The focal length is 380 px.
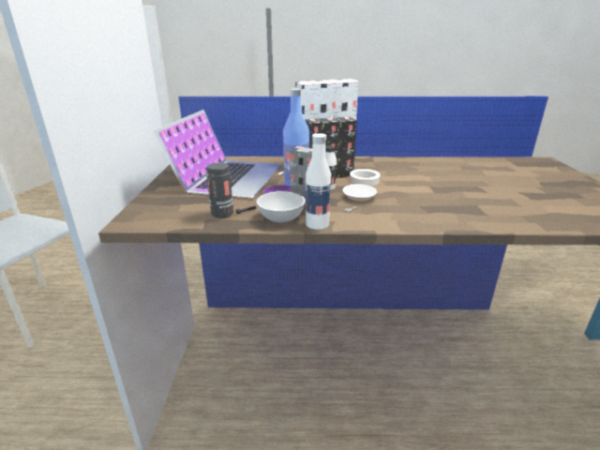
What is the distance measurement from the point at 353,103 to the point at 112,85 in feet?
2.481

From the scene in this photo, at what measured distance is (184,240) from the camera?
965 millimetres

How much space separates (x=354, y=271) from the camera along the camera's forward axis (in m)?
1.955

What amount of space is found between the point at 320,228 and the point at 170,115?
2101mm

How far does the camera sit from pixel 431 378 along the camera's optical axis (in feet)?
5.415

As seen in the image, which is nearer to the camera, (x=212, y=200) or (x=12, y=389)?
(x=212, y=200)

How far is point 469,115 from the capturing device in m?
1.598

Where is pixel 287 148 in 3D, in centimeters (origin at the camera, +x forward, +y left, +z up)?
(113.6, 3.8, 22.6)

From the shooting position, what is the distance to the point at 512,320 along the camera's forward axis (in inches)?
77.96

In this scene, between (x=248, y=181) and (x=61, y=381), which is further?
(x=61, y=381)

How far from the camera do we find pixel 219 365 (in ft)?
5.640

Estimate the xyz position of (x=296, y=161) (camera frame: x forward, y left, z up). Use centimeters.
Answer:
(104.4, 0.9, 17.2)

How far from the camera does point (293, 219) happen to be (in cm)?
102.0

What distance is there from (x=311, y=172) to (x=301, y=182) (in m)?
0.150

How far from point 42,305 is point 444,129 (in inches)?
88.30

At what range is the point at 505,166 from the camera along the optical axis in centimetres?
141.6

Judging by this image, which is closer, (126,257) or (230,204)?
(230,204)
